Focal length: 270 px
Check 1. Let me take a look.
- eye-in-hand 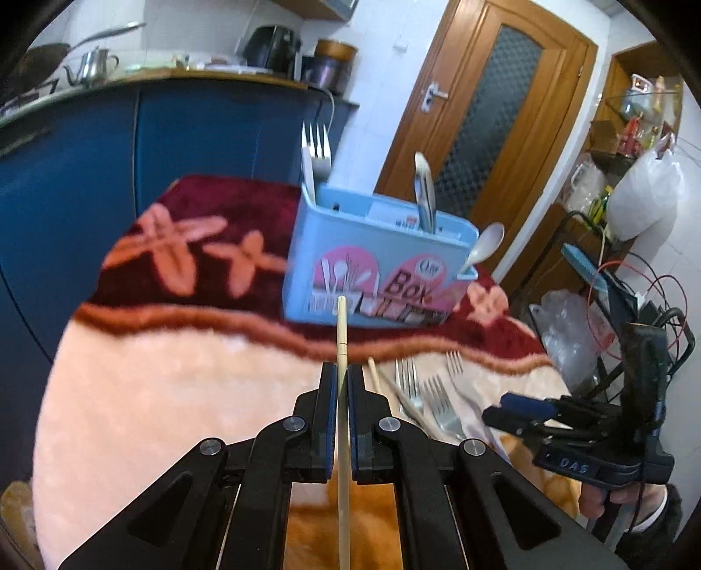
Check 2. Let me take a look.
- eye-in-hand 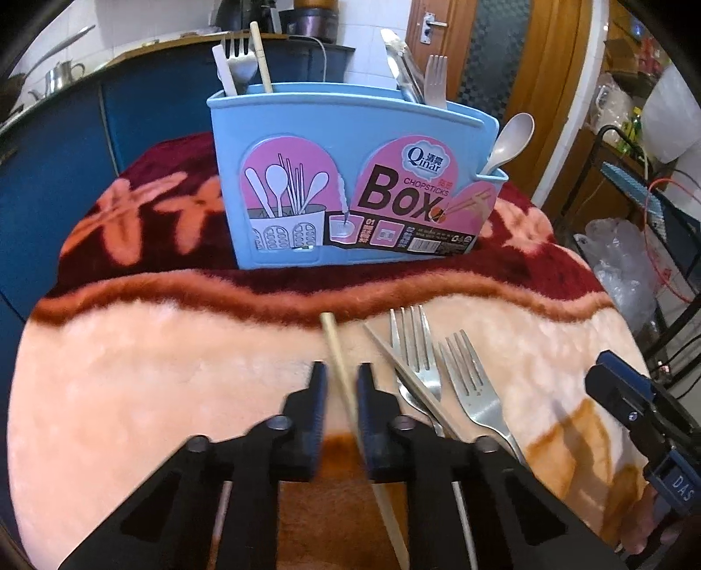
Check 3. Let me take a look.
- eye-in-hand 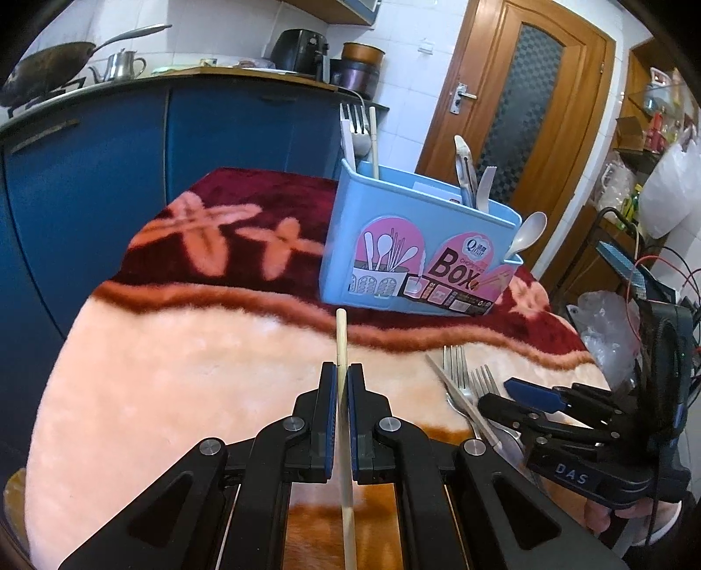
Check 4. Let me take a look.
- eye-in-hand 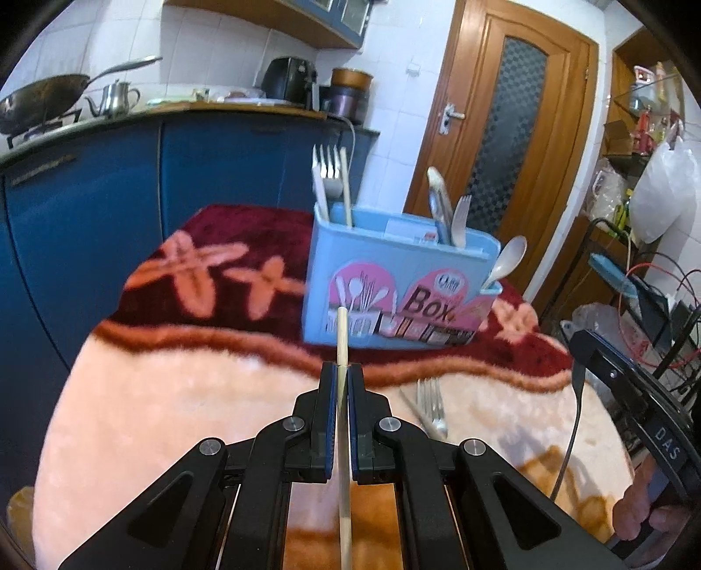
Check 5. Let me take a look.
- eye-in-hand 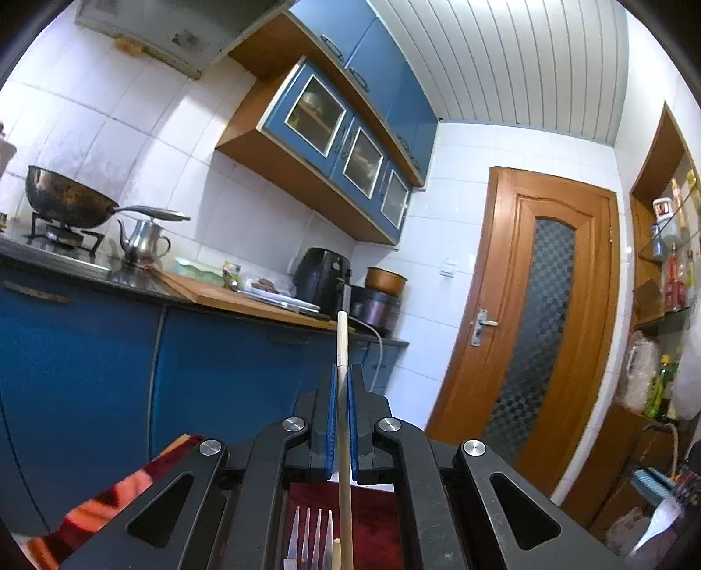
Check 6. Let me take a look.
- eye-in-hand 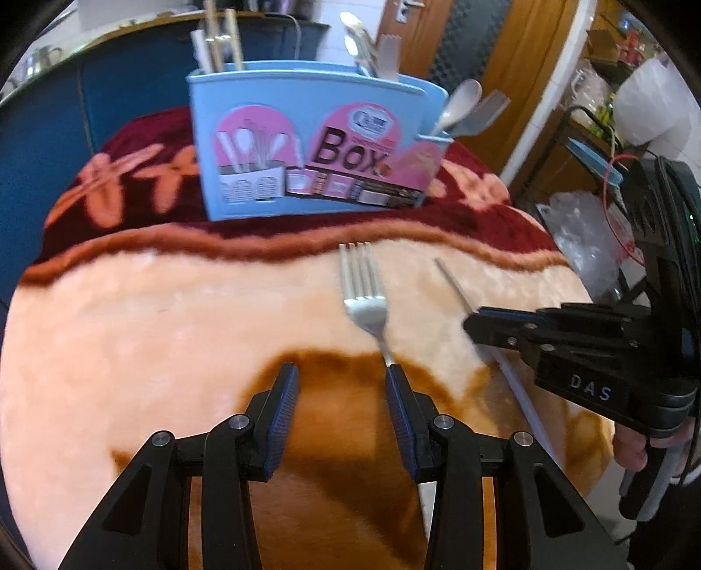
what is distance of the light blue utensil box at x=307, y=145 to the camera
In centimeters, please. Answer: 14.6 centimeters.
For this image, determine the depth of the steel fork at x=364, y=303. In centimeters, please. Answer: 15.4 centimeters.
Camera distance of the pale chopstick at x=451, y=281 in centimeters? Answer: 18.0 centimeters.
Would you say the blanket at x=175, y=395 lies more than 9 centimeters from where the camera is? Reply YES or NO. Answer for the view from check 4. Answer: YES.
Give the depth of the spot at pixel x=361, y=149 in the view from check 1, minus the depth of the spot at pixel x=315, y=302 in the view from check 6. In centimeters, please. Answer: 123.2 centimeters.
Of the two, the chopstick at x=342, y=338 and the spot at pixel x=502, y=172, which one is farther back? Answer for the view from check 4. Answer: The spot at pixel x=502, y=172.
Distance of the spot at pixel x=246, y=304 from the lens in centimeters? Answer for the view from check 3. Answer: 19.4 centimeters.
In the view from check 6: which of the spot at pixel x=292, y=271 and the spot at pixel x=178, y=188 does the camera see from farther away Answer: The spot at pixel x=178, y=188.
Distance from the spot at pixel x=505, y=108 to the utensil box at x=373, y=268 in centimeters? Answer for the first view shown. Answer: 142.3 centimeters.
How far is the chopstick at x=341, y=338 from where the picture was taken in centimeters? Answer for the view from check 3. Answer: 13.8 centimeters.
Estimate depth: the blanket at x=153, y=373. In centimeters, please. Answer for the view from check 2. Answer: 11.1 centimeters.
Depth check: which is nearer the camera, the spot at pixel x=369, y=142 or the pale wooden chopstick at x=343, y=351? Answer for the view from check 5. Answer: The pale wooden chopstick at x=343, y=351.
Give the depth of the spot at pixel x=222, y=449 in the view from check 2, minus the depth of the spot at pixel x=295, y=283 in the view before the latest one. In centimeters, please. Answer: -109.9 centimeters.
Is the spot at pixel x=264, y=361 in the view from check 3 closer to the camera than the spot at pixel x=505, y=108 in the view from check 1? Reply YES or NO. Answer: YES.
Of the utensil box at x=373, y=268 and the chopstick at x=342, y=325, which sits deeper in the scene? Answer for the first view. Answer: The utensil box.
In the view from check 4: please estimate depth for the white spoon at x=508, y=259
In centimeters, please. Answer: 25.0 centimeters.
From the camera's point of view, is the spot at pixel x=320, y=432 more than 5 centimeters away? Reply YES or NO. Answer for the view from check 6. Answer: YES.
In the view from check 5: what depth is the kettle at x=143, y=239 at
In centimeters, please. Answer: 67.5 centimeters.
